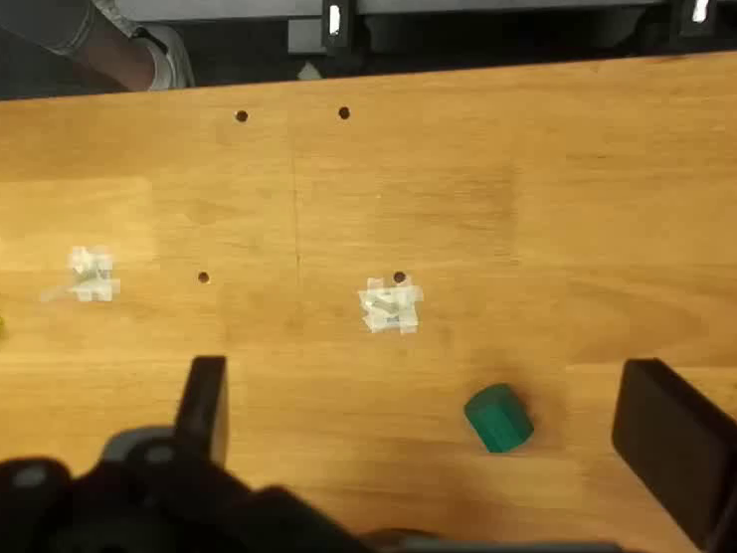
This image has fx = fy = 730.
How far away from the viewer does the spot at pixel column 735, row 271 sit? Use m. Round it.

0.54 m

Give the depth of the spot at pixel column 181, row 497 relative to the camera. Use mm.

101 mm

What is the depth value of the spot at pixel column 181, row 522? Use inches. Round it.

4 in

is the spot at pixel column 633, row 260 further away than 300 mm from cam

yep

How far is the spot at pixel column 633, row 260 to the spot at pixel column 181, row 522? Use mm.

503 mm

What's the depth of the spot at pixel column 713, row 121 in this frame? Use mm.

526 mm

